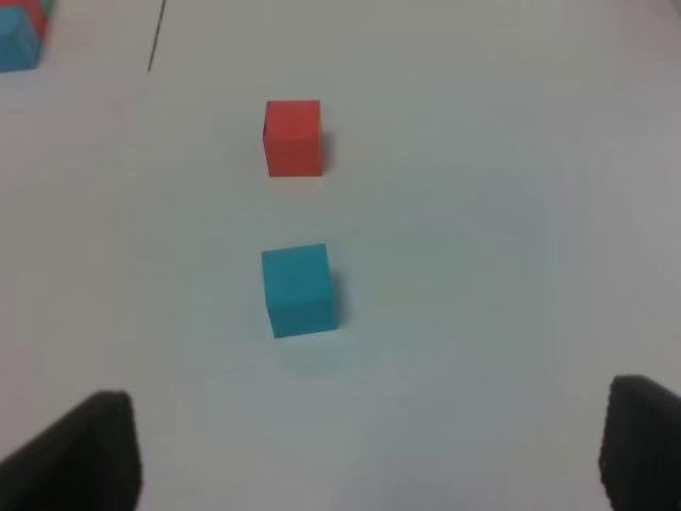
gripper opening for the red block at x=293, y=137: 0.041 metres
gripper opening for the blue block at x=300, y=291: 0.040 metres
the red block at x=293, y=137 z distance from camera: 0.454 metres
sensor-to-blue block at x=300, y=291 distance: 0.373 metres
